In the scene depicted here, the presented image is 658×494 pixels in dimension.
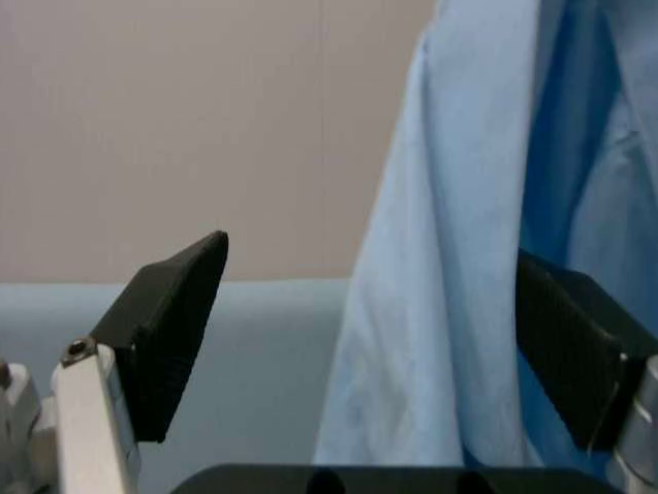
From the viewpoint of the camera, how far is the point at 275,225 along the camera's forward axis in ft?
2.175

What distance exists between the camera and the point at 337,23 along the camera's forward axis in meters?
0.643

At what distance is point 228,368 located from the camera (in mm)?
642

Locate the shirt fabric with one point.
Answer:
[464,268]

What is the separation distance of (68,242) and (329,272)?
51.1 centimetres

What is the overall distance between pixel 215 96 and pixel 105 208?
0.883ft

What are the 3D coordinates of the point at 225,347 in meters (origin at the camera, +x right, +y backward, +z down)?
(-0.199, -0.641, 0.146)

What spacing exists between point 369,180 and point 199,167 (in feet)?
1.091

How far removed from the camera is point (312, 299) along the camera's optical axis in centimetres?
65.9

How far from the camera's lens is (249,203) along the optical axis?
2.158ft

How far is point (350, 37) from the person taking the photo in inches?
25.41

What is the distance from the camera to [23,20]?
617 millimetres

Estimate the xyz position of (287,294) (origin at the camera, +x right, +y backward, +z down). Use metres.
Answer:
(-0.081, -0.656, 0.069)

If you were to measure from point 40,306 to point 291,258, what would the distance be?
48.9 centimetres

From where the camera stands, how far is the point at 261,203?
0.659m
